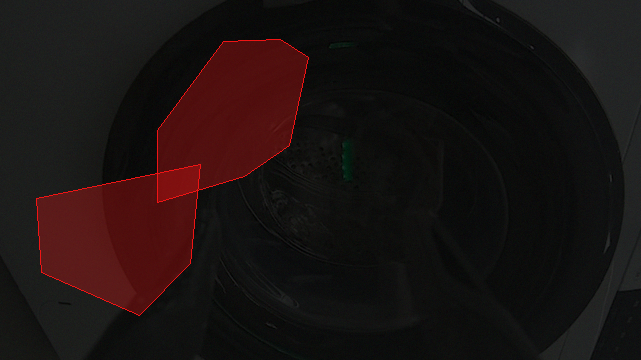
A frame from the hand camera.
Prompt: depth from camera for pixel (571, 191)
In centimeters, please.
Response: ~43.3 cm.

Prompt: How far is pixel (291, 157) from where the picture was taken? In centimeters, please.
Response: ~51.0 cm.

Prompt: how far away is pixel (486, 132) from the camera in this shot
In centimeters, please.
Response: ~42.4 cm.

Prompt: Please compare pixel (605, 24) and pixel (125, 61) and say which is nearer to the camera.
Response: Pixel (605, 24).

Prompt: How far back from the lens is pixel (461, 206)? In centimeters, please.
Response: ~50.3 cm.

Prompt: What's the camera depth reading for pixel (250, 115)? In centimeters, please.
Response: ~44.0 cm.

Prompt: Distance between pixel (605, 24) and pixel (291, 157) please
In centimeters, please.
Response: ~30.8 cm.

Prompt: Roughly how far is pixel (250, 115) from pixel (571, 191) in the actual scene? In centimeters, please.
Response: ~30.4 cm.

